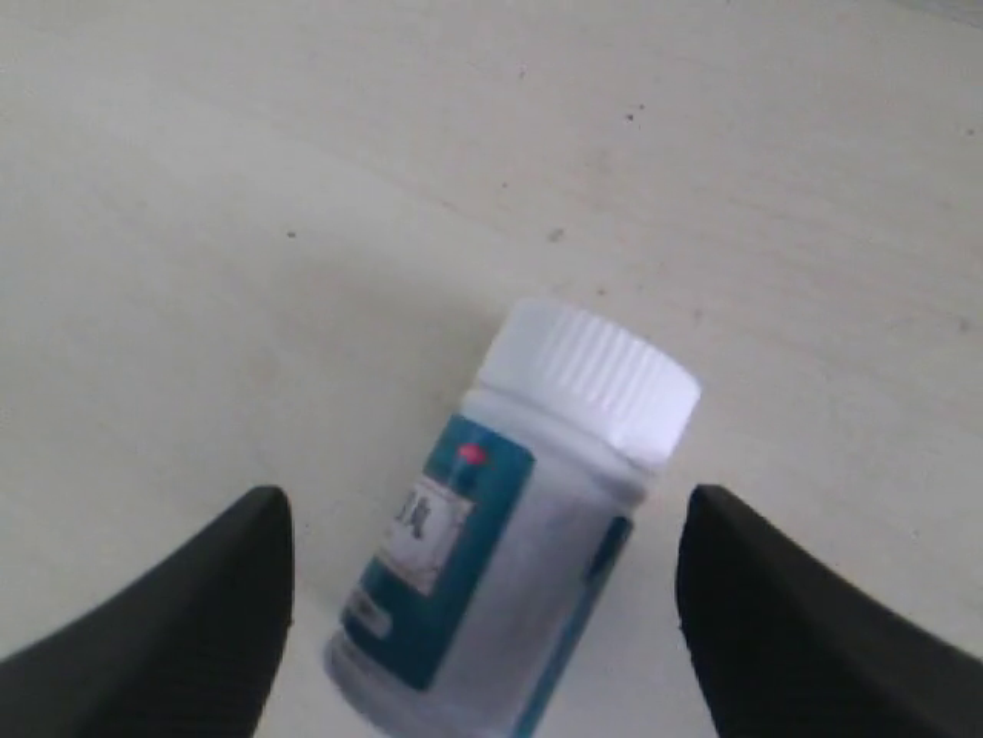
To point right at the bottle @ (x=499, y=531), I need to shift 0.2 centimetres right and 0.9 centimetres up.
